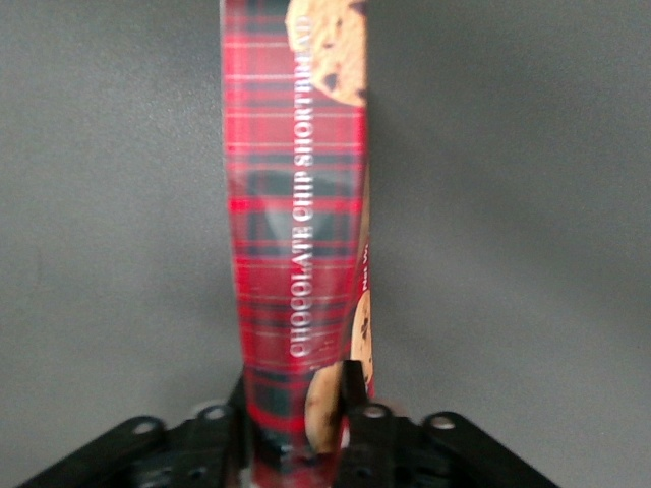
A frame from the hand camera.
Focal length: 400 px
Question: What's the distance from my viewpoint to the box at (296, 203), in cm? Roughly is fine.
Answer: It's 11 centimetres away.

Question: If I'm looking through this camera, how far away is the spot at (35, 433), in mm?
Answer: 198 millimetres or so.

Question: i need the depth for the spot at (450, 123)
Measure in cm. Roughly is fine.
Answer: Maybe 20 centimetres.

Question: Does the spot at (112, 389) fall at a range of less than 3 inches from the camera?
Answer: no

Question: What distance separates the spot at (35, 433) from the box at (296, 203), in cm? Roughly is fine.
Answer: Close to 20 centimetres.

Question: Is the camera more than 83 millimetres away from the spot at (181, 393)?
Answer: yes

